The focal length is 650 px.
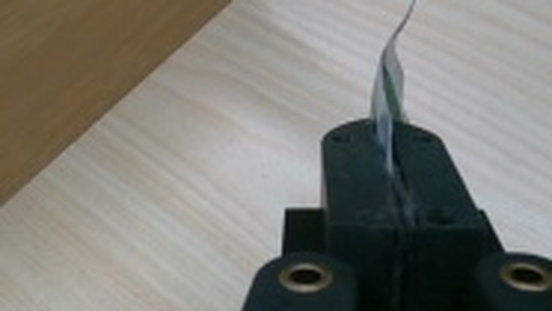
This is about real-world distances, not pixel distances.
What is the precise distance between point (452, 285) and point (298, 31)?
0.20 m

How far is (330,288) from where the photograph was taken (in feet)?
0.23

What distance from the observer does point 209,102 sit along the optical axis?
9.89 inches

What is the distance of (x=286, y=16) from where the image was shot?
0.27m

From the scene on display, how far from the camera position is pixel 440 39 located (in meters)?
0.26

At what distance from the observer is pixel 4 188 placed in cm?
22.9

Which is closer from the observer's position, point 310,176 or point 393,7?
point 310,176

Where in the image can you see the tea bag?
[393,78]

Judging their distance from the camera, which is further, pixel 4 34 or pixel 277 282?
pixel 4 34

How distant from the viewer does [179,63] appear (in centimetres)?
26.3

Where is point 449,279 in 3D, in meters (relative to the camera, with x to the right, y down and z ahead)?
(0.022, 0.015, 0.079)

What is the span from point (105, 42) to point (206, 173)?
0.193 ft

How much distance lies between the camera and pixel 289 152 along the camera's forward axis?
235mm

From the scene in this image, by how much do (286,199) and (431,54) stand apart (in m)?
0.09

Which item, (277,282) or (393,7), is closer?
(277,282)

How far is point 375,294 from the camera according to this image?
0.269ft

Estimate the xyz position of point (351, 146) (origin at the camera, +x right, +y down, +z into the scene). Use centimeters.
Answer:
(1.3, -0.2, 10.6)
